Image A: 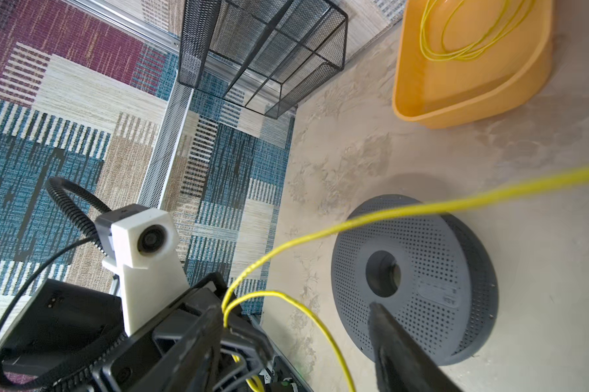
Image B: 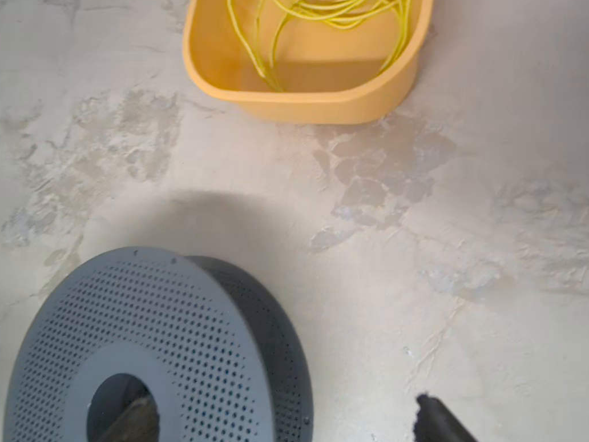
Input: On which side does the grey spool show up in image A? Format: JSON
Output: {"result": "right"}
